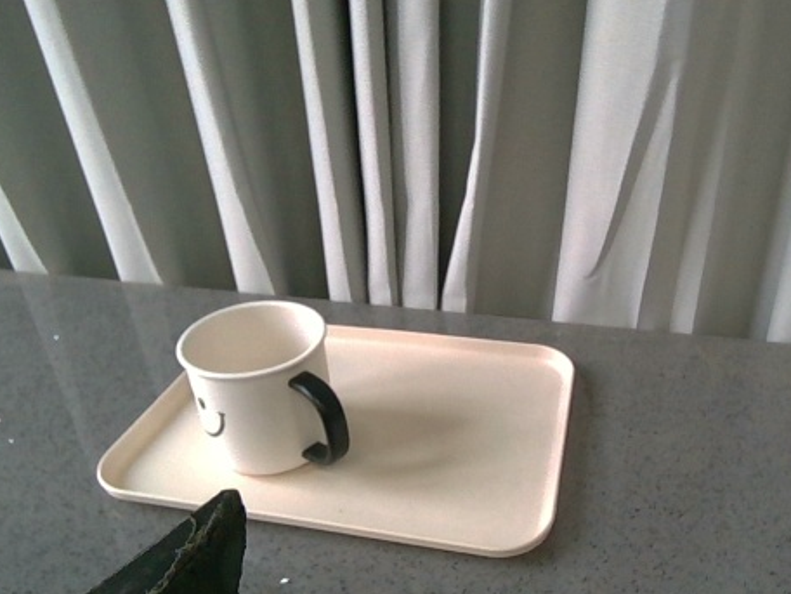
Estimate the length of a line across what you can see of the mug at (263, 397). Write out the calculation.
True size ≈ 12.0 cm
Opposite edges: (243, 305), (280, 471)
Apparent size = √((280 - 243)² + (471 - 305)²) = 170 px
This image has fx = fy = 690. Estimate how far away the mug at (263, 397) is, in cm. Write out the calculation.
Distance from the camera = focal length · true size / apparent size = 690 · 12.0 / 170 = 48.7 cm
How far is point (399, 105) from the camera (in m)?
0.549
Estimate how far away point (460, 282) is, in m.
0.626
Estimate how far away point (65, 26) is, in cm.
56.3
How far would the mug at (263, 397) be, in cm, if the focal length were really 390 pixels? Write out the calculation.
Distance from the camera = focal length · true size / apparent size = 390 · 12.0 / 170 = 27.5 cm
